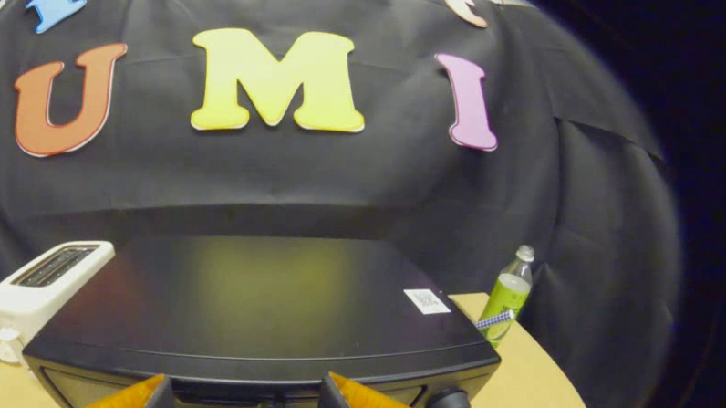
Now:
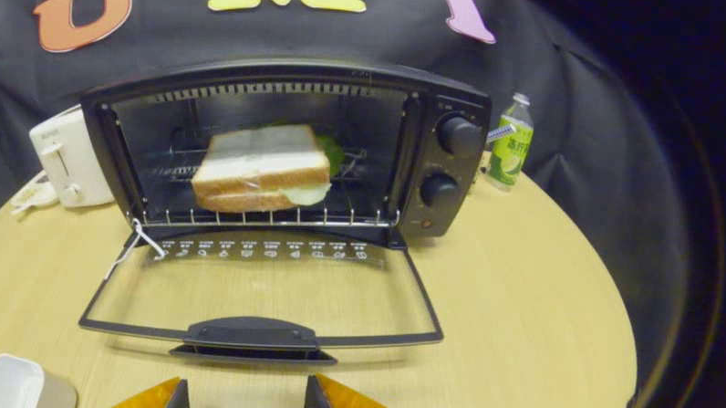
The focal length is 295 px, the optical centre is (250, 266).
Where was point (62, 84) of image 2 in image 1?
[33, 199]
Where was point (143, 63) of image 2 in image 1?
[114, 193]
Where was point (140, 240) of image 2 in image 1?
out of view
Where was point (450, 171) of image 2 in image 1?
out of view
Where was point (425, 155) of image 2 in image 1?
out of view
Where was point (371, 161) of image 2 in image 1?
out of view
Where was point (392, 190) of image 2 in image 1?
out of view
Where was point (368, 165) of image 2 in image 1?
out of view
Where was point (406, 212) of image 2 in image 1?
out of view
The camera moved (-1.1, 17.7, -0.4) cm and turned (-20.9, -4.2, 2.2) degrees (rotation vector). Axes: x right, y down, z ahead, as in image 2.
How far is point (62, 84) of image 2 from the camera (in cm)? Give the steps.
In image 1: (33, 199)
Lens distortion: too large to triangulate
Depth ≈ 46.8 cm
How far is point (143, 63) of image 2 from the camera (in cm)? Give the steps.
In image 1: (114, 193)
Lens distortion: too large to triangulate
Depth ≈ 46.8 cm
